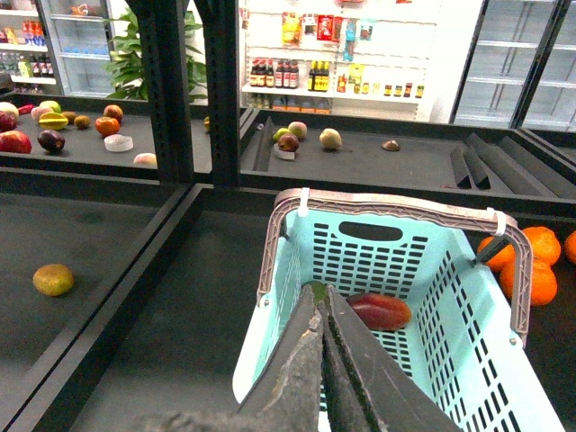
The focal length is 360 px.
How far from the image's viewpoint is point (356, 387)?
0.225 feet

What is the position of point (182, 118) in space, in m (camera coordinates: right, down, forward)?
(-0.268, -0.262, 0.911)

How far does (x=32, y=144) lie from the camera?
53.57 inches

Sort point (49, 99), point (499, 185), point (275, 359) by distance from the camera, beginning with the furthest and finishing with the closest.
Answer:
point (49, 99)
point (499, 185)
point (275, 359)

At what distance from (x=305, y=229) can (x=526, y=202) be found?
2.416 ft

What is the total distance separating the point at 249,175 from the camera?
104.9 centimetres

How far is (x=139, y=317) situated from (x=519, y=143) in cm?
160.0

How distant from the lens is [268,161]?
4.341 ft

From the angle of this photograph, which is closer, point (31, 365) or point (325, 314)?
point (325, 314)

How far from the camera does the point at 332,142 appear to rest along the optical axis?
146.8 centimetres

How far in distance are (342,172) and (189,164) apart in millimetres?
561

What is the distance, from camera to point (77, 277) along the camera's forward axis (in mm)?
727

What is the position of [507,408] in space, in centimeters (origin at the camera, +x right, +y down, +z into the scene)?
(22.5, 19.1, 36.4)

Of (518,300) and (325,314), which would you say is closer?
(325,314)

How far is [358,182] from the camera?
103.7 cm

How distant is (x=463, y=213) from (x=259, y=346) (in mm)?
266

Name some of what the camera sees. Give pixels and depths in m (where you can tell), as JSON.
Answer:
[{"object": "basket", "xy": [486, 361], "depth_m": 0.413}, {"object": "lone fruit", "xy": [53, 280], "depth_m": 0.667}, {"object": "avocado", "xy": [317, 290]}]

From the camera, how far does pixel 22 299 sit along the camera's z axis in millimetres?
667
